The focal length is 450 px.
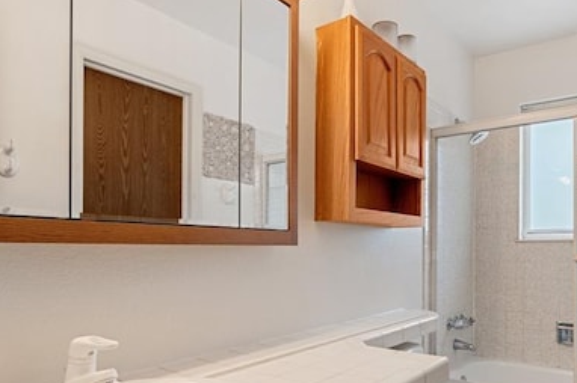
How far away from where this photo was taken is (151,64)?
48.1 inches

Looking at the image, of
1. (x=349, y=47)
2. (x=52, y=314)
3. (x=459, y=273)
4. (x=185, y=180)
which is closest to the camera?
(x=52, y=314)

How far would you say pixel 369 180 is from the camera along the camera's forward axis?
78.3 inches

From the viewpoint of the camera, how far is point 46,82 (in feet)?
3.37

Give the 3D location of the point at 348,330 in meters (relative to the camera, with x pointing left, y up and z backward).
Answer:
(-0.23, -0.53, -1.63)

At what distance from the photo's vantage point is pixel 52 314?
3.37ft

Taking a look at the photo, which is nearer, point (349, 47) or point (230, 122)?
point (230, 122)

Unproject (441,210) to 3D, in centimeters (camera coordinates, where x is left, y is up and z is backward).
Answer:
(-96, -12, -267)

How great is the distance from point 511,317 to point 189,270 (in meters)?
2.35

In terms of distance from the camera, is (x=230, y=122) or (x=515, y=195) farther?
(x=515, y=195)

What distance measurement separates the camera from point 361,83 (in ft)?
5.64

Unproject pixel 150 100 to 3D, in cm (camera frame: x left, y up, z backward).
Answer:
(33, 22, -121)

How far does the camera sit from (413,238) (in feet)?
7.73

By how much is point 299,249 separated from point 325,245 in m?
0.16

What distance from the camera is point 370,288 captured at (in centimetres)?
200

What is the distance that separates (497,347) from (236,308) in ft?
7.02

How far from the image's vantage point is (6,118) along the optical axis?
0.98 meters

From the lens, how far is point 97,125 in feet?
3.59

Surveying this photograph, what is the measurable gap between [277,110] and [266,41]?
22cm

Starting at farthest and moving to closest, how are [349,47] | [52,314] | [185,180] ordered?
1. [349,47]
2. [185,180]
3. [52,314]

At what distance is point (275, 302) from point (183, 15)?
905 millimetres

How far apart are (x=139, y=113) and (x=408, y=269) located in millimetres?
1611
